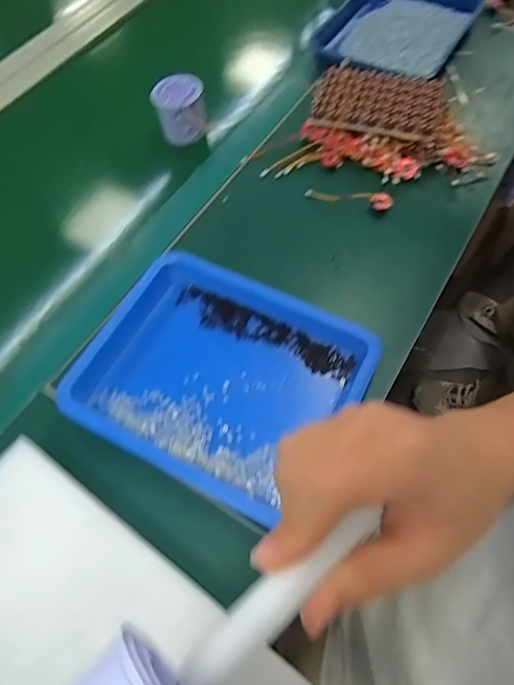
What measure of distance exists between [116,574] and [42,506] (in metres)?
0.098

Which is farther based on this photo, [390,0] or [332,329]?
[390,0]

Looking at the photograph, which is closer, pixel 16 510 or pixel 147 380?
pixel 147 380

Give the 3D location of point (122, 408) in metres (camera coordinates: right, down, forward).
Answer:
(-0.110, 0.054, 0.367)

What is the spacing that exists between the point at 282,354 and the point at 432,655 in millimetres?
232

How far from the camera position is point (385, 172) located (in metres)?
0.470

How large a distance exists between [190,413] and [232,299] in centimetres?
11.1

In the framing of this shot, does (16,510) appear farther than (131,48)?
No

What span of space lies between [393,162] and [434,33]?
0.267 m

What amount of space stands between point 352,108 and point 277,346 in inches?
11.34

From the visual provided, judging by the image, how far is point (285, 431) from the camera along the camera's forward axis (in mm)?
357

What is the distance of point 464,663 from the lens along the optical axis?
10.06 inches

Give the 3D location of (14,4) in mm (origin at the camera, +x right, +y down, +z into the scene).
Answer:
(-612, -856, 1132)

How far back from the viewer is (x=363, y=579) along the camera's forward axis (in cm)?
16.7

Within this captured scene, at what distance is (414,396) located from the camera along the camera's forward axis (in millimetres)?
1113

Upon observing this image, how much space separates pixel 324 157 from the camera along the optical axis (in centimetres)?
48.8

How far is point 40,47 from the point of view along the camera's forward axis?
1208 mm

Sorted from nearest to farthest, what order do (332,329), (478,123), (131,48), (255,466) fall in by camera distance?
(255,466), (332,329), (478,123), (131,48)

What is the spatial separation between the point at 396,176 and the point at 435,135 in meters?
0.058

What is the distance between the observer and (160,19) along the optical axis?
4.306ft

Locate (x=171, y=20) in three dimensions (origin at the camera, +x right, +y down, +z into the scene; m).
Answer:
(-0.252, -0.948, 1.317)

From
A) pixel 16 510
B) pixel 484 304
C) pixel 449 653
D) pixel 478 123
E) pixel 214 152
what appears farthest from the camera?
pixel 484 304

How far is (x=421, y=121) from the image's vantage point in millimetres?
467
